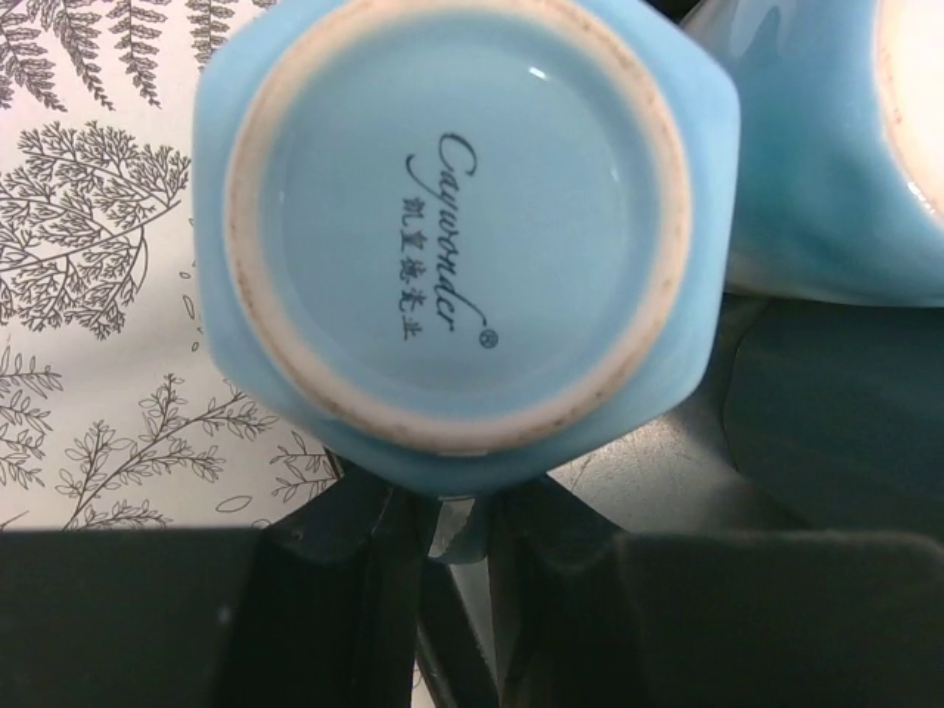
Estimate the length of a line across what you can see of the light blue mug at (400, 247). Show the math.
Physical span ≈ 7.5 cm
Opposite edges: (196, 247), (726, 247)
Apparent span = 726 − 196 = 530 px
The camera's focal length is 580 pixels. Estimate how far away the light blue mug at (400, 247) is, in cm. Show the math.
Distance from the camera = focal length × physical span ÷ apparent span = 580 × 7.5 ÷ 530 = 8.2 cm
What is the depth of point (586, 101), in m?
0.076
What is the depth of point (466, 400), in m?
0.080
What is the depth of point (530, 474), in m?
0.084
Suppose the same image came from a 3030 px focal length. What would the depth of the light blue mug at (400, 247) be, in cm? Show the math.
Distance from the camera = focal length × physical span ÷ apparent span = 3030 × 7.5 ÷ 530 = 42.9 cm
